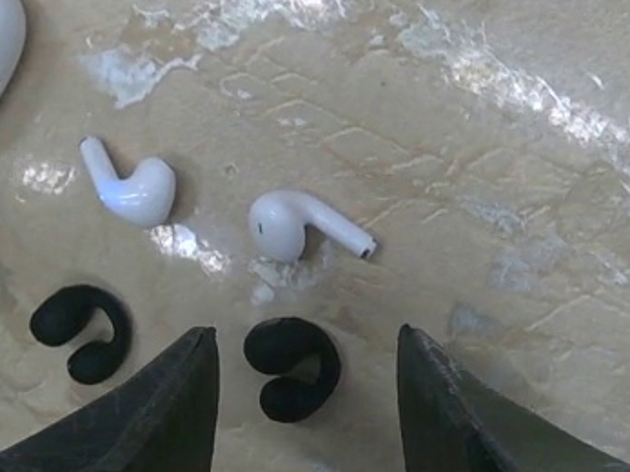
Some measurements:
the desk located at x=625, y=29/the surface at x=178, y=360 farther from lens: The desk located at x=625, y=29
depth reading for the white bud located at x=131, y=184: 18cm
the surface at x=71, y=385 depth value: 20cm
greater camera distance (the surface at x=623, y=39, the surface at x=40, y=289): The surface at x=40, y=289
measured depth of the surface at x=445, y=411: 10cm
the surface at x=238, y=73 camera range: 19cm
